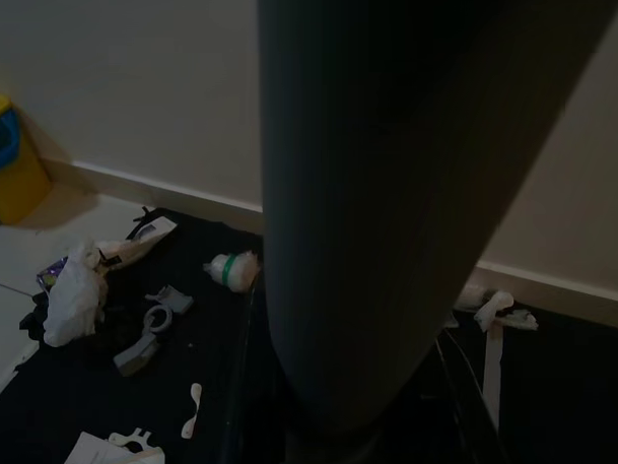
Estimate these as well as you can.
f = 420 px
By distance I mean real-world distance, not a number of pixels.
[INFO] Euclidean the spot at (127, 183)–the spot at (101, 290): 27.6 centimeters
[INFO] d_depth(the spot at (42, 244), the spot at (80, 289)): 18.7 centimeters
[INFO] the spot at (230, 210) camera range: 85.3 centimeters
